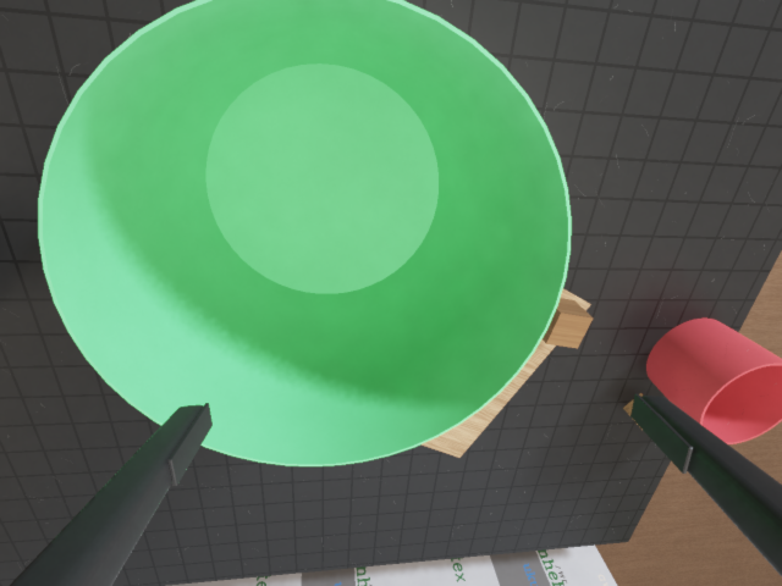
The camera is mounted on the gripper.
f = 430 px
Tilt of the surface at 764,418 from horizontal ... 89°
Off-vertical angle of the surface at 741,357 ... 1°
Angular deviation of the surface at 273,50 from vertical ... 14°
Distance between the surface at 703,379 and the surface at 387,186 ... 35.8cm
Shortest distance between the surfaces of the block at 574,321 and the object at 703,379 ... 12.1cm
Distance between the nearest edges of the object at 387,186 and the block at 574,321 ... 12.8cm
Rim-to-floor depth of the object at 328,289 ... 17.0cm
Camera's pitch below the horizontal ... 61°
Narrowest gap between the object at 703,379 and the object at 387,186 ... 27.9cm
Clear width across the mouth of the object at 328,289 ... 23.1cm
